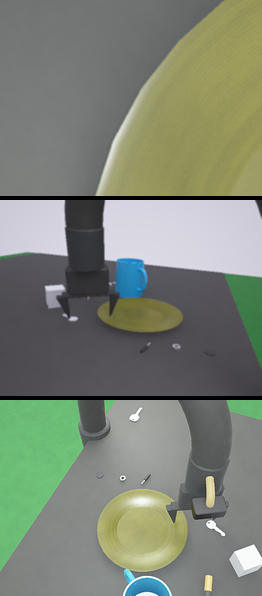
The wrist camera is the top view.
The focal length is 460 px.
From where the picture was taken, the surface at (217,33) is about 146 millimeters away.
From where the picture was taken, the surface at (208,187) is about 151 millimeters away.
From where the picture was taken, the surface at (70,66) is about 153 millimeters away.
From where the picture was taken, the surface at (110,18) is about 156 millimeters away.
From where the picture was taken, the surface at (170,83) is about 143 millimeters away.
